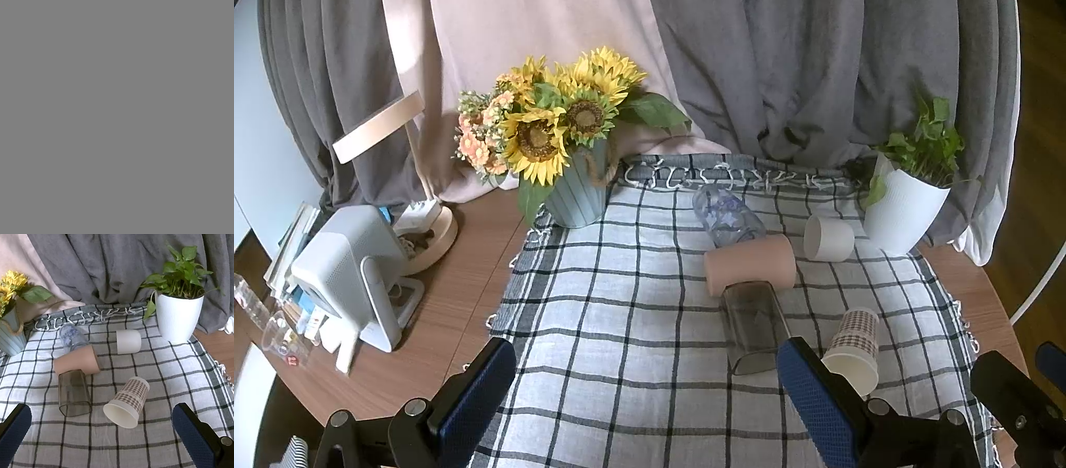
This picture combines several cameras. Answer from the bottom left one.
At its longest, the paper cup at <128, 401> measures roughly 10cm.
Going straight from the paper cup at <128, 401> to the smoky tumbler at <73, 393> covers 12cm.
